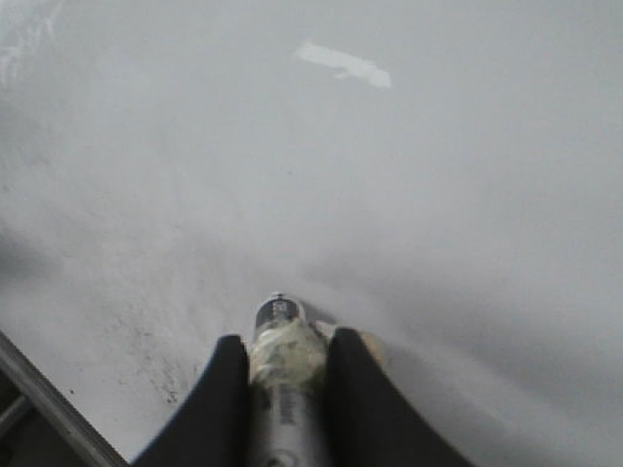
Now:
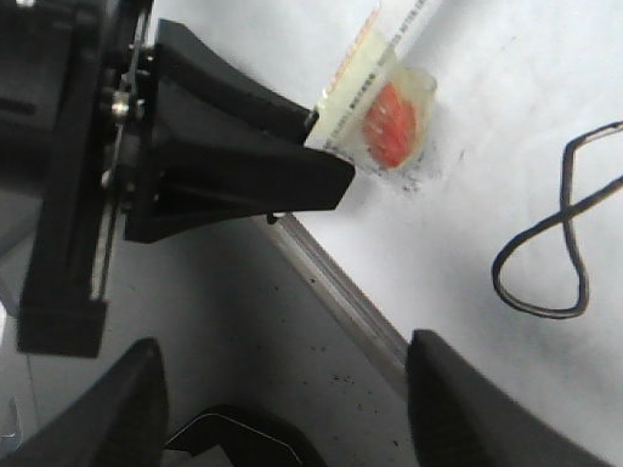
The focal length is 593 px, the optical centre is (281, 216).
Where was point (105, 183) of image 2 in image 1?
moved
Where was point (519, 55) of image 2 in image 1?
[210, 293]
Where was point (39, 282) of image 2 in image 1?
moved
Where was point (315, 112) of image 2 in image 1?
moved
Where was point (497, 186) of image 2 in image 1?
hidden
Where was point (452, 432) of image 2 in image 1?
on the gripper
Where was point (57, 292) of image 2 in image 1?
moved
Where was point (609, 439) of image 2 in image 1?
out of view
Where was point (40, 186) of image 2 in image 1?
moved
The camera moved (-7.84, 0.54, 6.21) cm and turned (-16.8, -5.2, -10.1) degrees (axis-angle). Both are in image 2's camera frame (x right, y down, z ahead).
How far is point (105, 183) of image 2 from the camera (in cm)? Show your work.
In image 1: it moved, so can't triangulate
Estimated depth ≈ 16.9 cm
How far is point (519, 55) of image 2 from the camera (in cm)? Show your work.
In image 1: (210, 293)
Lens distortion: small
Without the rotation = (210, 293) rotated by (16.8, 5.2, 10.1) degrees = (267, 110)
Shift in x = 267 − 519 = -252 px
Pixels from centre = 267 − 281 = -14 px
Depth = (focal length × move right − pixels from centre × move ahead) / shift = (593 × (-7.84) − (-14) × 6.21) / (-252) = (-4649.12 − (-86.94)) / (-252) = -4562.18 / (-252) = 18.1 cm
